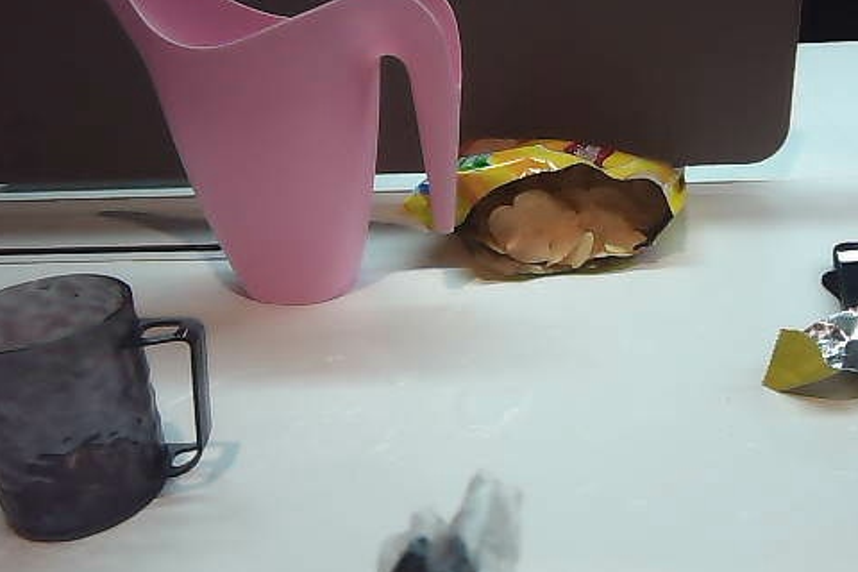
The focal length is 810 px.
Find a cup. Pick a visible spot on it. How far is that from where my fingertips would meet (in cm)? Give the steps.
Where the fingertips would meet: pixel (438, 553), depth: about 9.6 cm
Cup: pixel (45, 360), depth: about 33.2 cm
Forward = object depth - fingertip depth = 33.2 - 9.6 = 23.6 cm
Right of the fingertips: about -18.1 cm
Down from the fingertips: about 1.3 cm
Total distance = sqrt(forward^2 + right^2 + down^2) = sqrt(23.6^2 + (-18.1)^2 + 1.3^2) = 29.8 cm
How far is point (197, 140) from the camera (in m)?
0.516
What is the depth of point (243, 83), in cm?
48.4
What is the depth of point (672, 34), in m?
0.686
